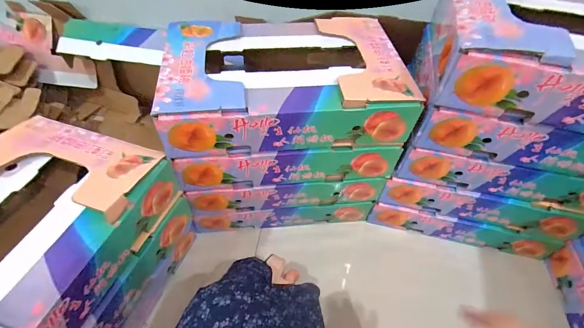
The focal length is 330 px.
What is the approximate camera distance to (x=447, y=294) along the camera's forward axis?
675 mm

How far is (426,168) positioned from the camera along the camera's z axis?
603 mm

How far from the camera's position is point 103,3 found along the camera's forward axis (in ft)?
2.82

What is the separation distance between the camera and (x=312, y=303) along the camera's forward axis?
1.688ft

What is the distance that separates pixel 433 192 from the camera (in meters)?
0.65

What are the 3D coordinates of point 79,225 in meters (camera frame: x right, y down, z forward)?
(-0.274, 0.079, 0.420)

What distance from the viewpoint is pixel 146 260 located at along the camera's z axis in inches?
20.78

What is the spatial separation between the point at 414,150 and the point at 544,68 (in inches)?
8.64

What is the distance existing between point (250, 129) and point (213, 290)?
9.10 inches

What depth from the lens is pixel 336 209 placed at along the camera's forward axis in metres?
0.73

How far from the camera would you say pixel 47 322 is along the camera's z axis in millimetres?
359

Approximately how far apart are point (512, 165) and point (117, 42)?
865mm

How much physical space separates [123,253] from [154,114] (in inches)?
7.98

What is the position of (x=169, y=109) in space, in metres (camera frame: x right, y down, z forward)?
(-0.167, -0.075, 0.445)

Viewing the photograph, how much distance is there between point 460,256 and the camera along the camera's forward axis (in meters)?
0.74

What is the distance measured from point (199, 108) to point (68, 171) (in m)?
0.33

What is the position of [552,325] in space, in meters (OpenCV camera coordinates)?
(0.516, 0.320, 0.645)

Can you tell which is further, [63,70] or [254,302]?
[63,70]

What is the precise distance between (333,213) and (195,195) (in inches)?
11.88

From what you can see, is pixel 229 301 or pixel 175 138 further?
pixel 175 138

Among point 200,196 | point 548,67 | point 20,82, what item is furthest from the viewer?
point 20,82

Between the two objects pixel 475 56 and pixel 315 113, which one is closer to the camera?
pixel 475 56

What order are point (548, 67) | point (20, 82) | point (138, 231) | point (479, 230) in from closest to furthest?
point (548, 67)
point (138, 231)
point (479, 230)
point (20, 82)
